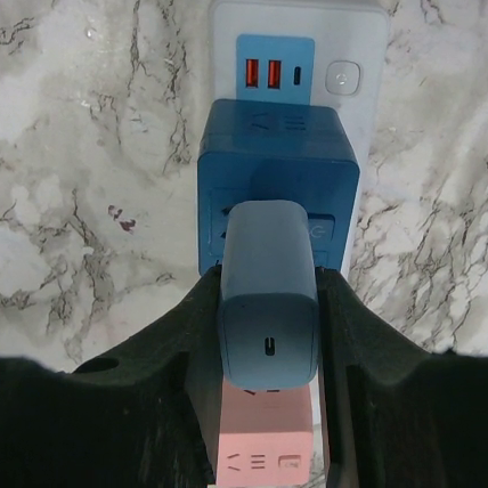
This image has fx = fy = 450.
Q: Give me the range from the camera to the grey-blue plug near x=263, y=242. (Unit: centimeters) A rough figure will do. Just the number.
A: 13
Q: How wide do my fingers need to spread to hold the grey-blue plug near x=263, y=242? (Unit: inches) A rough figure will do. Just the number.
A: 1
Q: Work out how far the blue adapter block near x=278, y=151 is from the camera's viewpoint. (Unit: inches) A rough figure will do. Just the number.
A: 6
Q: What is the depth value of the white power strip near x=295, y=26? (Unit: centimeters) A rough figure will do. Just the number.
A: 19
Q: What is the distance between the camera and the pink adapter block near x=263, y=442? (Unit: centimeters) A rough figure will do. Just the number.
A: 25
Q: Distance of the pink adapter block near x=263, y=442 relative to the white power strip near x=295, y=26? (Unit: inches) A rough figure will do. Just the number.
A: 9
